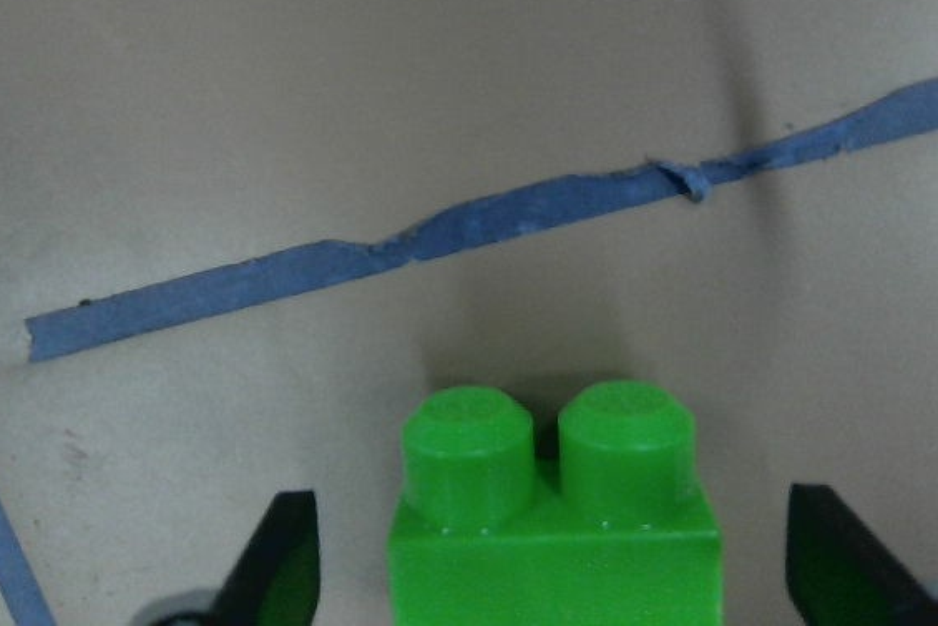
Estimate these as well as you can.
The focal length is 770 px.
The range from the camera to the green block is 5.6 in.
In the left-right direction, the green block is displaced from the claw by 0.3 in right.
